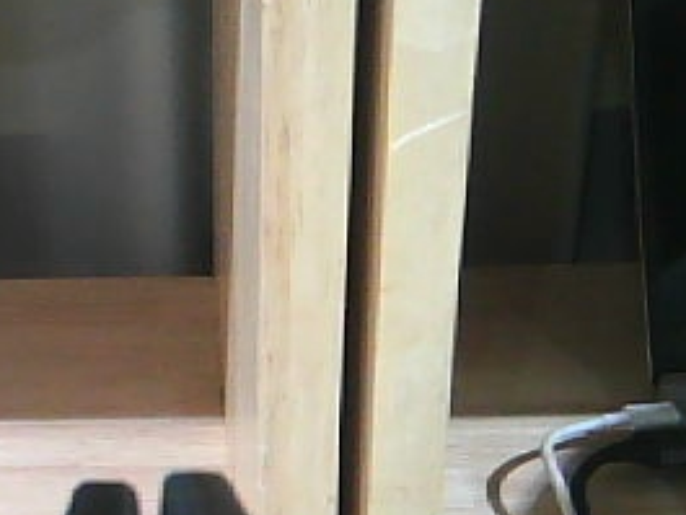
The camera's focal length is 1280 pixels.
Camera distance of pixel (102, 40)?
0.618m

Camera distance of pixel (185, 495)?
0.108m

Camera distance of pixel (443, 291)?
0.271m

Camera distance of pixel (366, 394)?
0.282m

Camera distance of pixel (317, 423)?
0.273m

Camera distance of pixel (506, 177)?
0.665m

